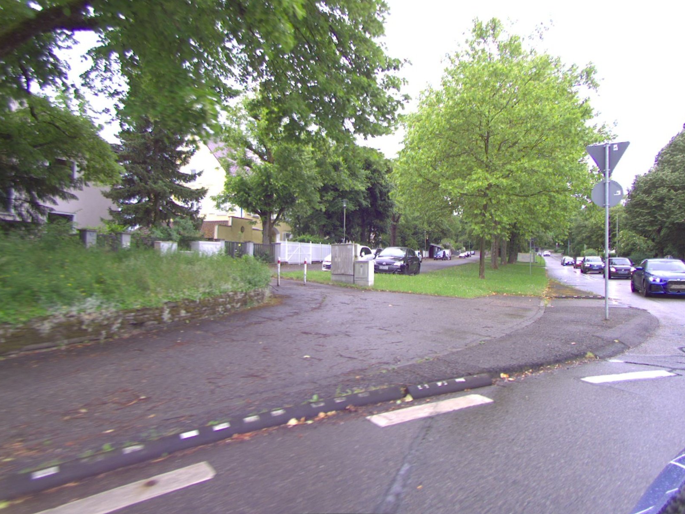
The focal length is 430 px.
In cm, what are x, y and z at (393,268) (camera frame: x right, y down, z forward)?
(236, 53, 1960)

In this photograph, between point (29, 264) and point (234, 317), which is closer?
point (29, 264)

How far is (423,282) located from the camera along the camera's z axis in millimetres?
16182

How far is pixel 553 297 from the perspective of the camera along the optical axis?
15961 mm

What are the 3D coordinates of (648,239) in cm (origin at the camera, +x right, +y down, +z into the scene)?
(4528, -251, 6294)

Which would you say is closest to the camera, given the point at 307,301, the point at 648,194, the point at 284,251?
the point at 307,301

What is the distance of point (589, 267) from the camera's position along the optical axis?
39927 millimetres

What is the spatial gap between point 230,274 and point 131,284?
2754 mm

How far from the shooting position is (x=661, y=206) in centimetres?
4353

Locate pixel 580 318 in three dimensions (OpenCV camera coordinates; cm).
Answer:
(515, 129, 922)

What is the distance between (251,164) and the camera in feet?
89.1

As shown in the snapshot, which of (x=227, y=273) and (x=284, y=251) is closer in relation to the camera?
(x=227, y=273)

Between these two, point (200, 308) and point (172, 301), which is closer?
point (172, 301)

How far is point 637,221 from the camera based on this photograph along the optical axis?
4438 centimetres

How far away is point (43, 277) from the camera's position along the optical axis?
6.39 m

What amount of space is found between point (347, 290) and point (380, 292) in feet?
3.60

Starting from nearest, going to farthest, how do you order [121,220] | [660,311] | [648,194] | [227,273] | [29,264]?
[29,264]
[227,273]
[660,311]
[121,220]
[648,194]

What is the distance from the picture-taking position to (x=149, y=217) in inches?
856

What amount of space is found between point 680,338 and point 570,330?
6.23 ft

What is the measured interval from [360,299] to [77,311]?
699cm

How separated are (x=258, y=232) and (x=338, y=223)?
996 centimetres

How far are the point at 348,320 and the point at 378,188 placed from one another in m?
39.8

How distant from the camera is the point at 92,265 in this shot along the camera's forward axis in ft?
22.9
